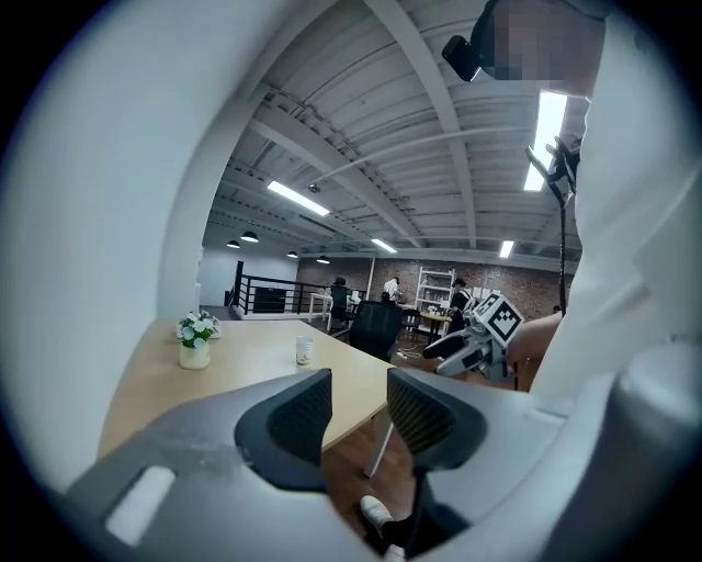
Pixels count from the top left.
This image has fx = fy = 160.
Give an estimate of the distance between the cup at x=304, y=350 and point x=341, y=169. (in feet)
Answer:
7.1
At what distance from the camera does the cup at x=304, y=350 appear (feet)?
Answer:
2.0
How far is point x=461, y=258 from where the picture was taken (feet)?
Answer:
14.0
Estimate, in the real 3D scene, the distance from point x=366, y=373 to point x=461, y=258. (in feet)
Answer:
16.0
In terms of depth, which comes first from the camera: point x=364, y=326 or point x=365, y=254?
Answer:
point x=364, y=326
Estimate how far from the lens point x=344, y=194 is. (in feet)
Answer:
10.2
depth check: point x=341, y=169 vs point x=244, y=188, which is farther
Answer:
point x=244, y=188
